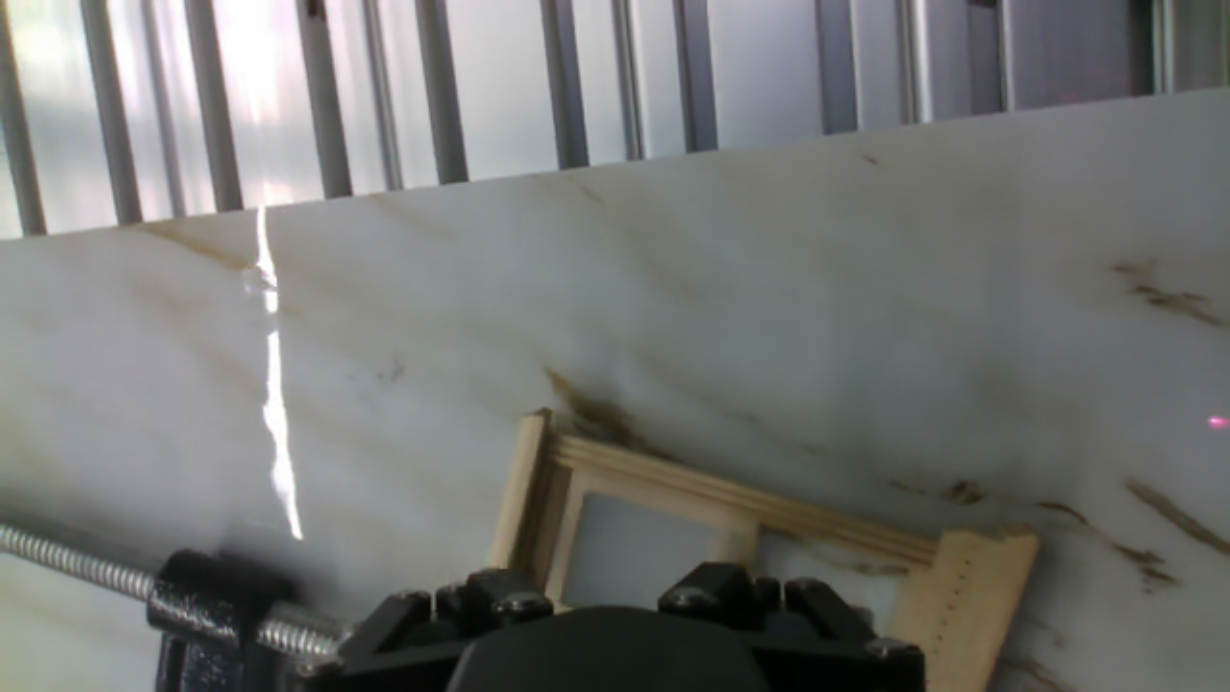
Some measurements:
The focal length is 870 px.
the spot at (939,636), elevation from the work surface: 17 millimeters
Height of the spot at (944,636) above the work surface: 18 millimeters
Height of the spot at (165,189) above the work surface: 0 millimeters
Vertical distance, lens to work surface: 261 millimeters
